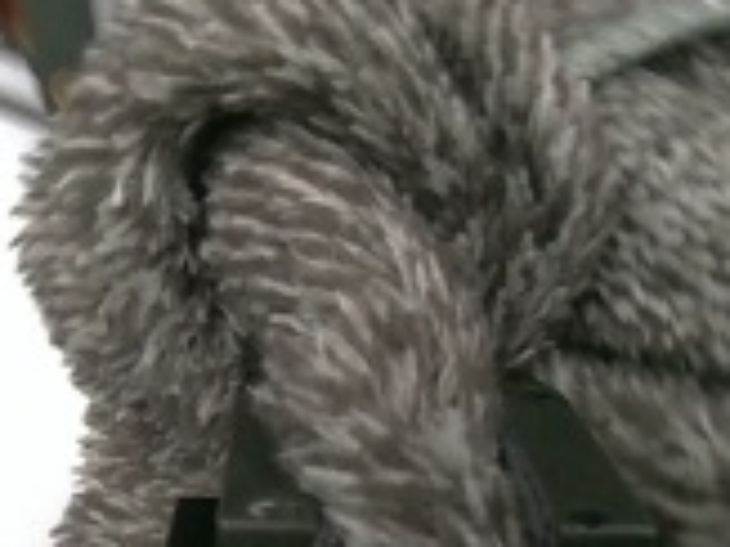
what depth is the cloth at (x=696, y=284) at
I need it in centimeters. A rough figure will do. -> Around 10 centimeters.
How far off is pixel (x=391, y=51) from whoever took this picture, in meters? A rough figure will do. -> Around 0.09 meters.
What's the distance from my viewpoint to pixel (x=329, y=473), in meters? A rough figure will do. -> Around 0.08 meters.
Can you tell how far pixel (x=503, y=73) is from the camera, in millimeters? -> Around 95 millimeters.
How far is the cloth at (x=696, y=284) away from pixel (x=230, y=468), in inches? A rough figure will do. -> Around 2 inches.
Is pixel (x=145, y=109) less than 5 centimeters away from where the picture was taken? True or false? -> False.
